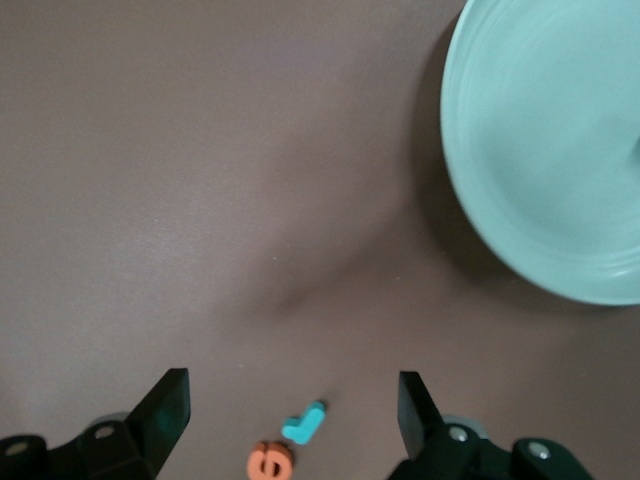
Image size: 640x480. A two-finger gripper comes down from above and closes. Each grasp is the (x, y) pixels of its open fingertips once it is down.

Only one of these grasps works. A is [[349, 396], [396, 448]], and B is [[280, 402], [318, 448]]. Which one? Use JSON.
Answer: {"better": "B", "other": "misses"}

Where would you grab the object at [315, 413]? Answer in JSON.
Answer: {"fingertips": [[272, 382], [337, 457]]}

